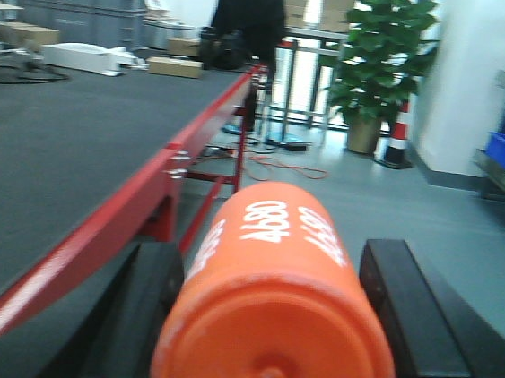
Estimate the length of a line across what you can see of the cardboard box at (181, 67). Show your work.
Real span ≈ 23.1 cm
Edge pixels: (148, 64), (201, 70)
Apparent span = √((201 − 148)² + (70 − 64)²) = 53 px
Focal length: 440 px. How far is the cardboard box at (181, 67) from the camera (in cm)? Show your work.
Distance = focal length × real span ÷ apparent span = 440 × 23.1 ÷ 53 = 191.8 cm
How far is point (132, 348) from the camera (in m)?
0.079
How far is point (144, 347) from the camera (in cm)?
8.1
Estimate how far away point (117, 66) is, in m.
1.892
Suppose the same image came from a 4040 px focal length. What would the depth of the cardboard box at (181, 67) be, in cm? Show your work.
Distance = focal length × real span ÷ apparent span = 4040 × 23.1 ÷ 53 = 1760.8 cm
